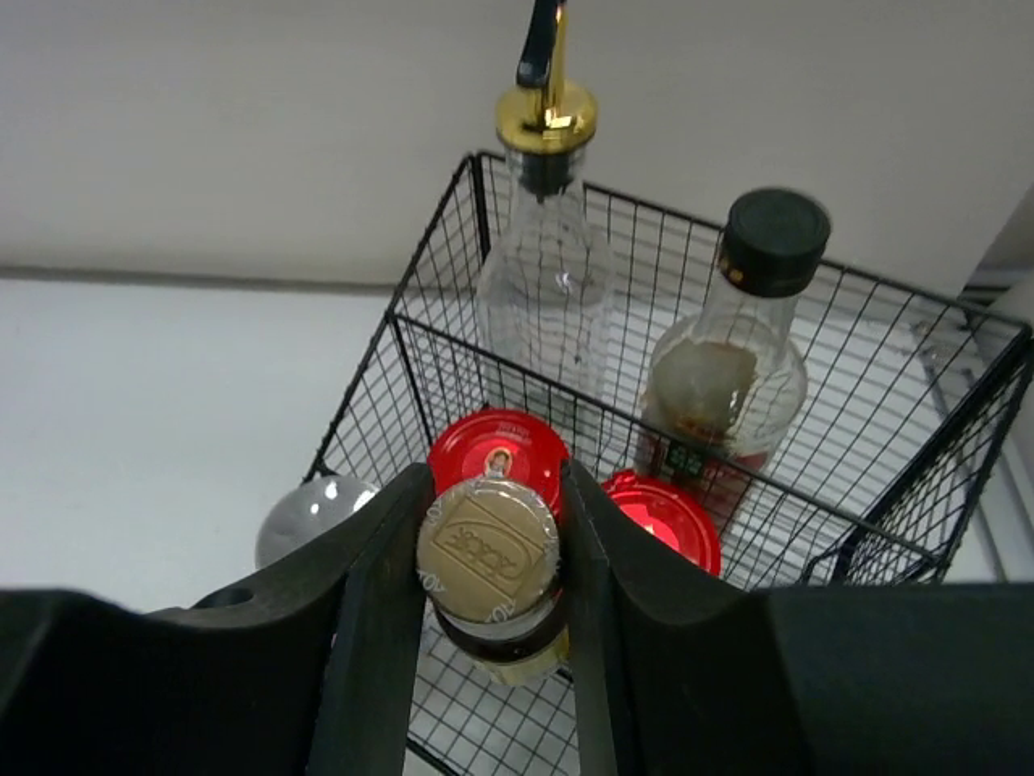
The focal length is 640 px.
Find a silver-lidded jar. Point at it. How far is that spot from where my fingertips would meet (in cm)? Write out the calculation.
Where the fingertips would meet: pixel (497, 475), depth ≈ 14.9 cm
Silver-lidded jar: pixel (312, 518), depth ≈ 25.3 cm
Ahead = object depth - fingertip depth = 25.3 - 14.9 = 10.4 cm
Right of the fingertips ≈ -7.7 cm
Down from the fingertips ≈ 3.1 cm
Distance = sqrt(ahead^2 + right^2 + down^2) = sqrt(10.4^2 + (-7.7)^2 + 3.1^2) = 13.3 cm
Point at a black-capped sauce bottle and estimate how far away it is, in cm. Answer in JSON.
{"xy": [727, 364], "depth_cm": 24.7}
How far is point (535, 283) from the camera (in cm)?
26.2
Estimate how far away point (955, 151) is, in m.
0.468
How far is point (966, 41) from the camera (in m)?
0.410
